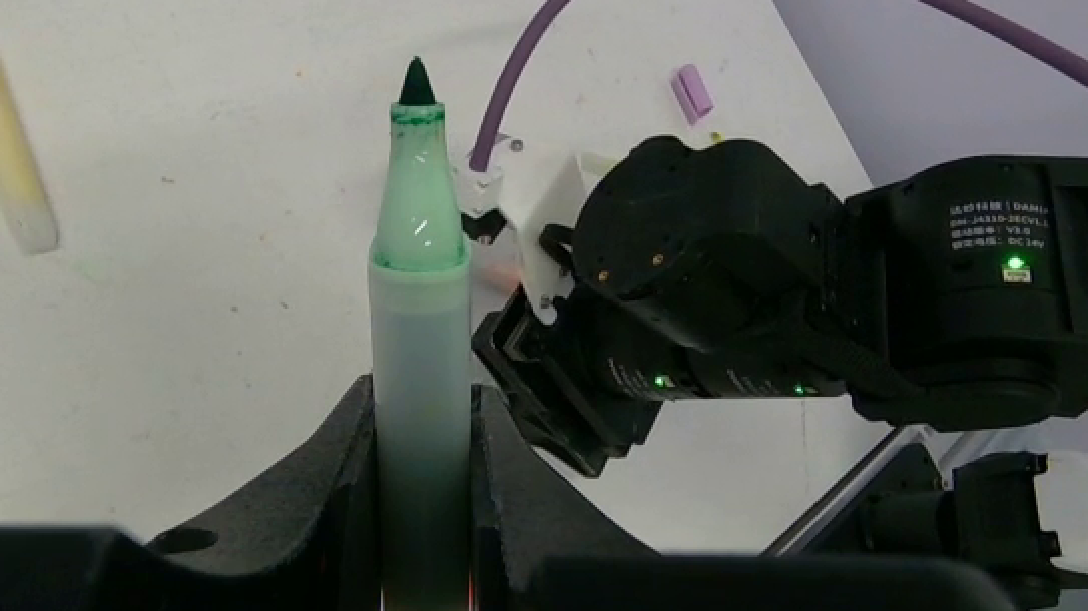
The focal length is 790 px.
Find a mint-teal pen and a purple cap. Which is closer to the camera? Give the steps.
Mint-teal pen: at (419, 401), depth: about 10.9 cm
Purple cap: at (692, 91), depth: about 61.7 cm
Comparison: 10.9 < 61.7
Answer: mint-teal pen
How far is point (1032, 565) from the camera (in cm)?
44.8
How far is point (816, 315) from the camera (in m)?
0.247
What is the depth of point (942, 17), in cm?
68.0
